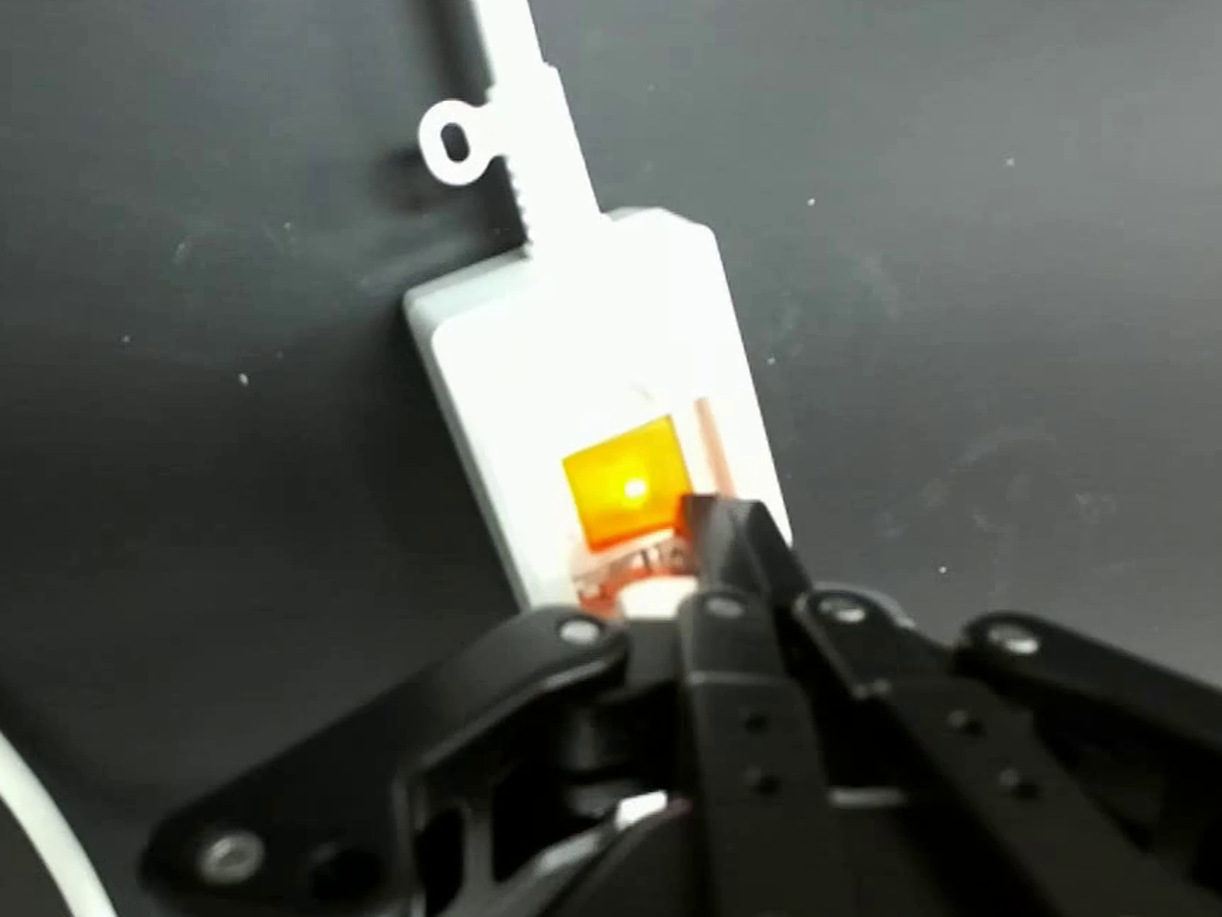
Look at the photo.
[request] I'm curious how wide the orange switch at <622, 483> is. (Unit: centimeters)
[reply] 2.1 cm
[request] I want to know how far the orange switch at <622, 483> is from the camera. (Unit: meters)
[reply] 0.184 m
